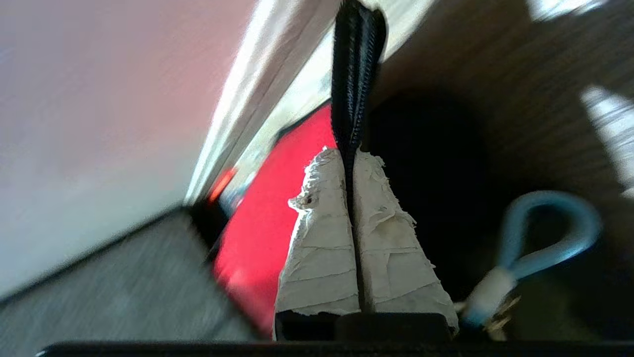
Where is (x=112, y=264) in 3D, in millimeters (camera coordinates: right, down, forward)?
(-397, 159, 609)

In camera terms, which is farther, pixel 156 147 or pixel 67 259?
pixel 67 259

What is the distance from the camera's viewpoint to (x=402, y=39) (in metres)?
0.231

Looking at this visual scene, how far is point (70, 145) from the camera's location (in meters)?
0.257

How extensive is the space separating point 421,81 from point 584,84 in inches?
3.73

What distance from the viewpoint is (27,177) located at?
0.267m

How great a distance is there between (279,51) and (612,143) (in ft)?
0.812

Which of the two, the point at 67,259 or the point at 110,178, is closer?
the point at 110,178

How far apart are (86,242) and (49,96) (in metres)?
0.507

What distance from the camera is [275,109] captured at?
16.18 inches

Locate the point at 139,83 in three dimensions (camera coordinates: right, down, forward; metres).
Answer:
(-0.133, -0.071, 0.234)

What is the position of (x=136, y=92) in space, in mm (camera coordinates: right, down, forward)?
(-140, -67, 243)

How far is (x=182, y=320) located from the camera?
0.635 meters

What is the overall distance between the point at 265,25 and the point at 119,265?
57.8 cm

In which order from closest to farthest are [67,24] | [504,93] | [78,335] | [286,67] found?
[67,24]
[504,93]
[286,67]
[78,335]

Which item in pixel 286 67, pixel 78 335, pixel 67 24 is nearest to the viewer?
pixel 67 24

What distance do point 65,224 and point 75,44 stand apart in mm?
369

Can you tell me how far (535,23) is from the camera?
17.4 cm

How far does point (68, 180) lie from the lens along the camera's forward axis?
31.4 cm

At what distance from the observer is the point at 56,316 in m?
0.555

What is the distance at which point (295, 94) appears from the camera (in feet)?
1.192

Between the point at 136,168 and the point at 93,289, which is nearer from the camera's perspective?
the point at 136,168

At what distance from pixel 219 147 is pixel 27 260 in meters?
0.347
